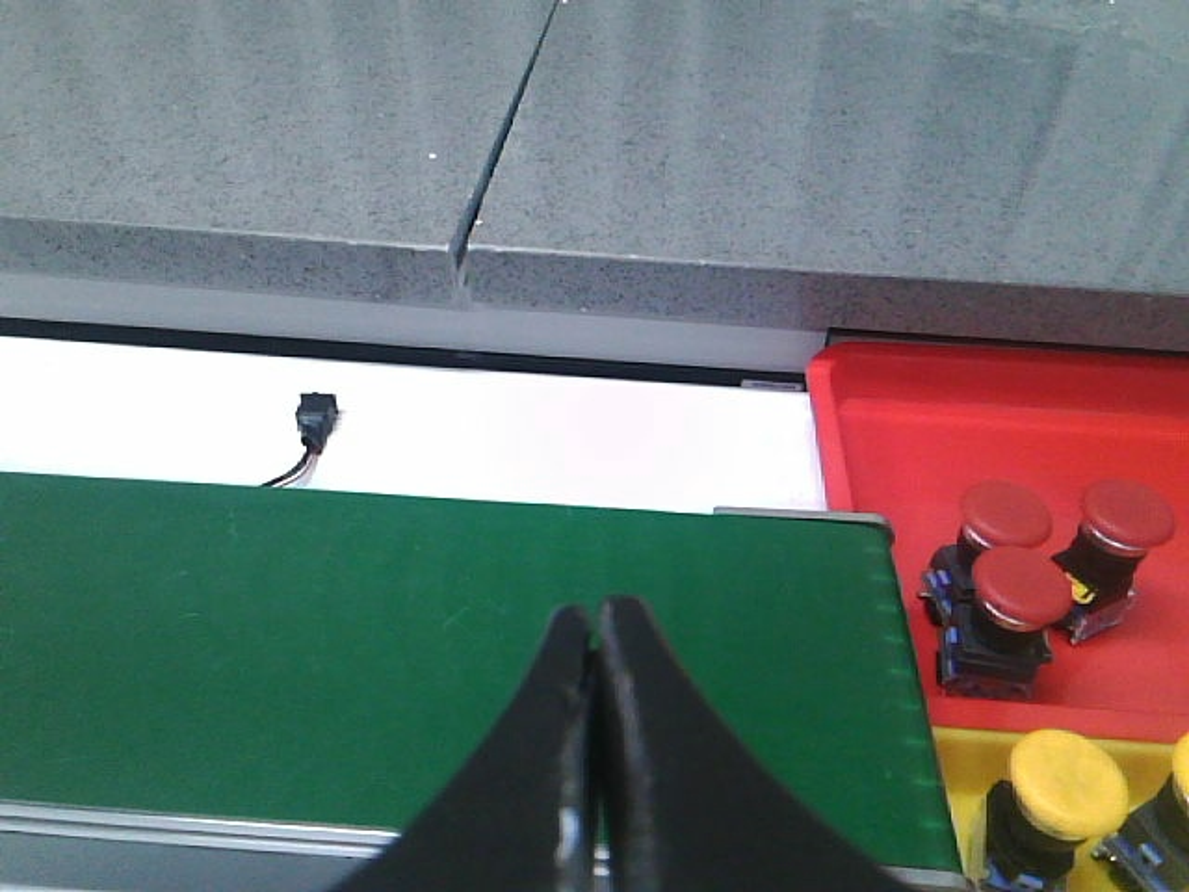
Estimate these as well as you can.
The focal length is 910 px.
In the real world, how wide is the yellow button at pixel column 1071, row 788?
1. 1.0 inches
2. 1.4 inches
2. 1.4 inches
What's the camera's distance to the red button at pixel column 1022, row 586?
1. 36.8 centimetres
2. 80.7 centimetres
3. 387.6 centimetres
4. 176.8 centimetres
1. 36.8 centimetres
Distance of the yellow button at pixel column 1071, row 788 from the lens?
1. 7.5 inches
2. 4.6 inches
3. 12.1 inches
3. 12.1 inches
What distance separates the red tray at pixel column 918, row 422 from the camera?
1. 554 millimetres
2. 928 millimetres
1. 554 millimetres
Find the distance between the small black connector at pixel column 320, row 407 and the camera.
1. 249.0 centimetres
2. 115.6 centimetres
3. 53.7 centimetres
3. 53.7 centimetres
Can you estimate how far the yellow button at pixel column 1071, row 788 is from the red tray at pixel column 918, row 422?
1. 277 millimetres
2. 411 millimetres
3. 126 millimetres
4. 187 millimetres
1. 277 millimetres
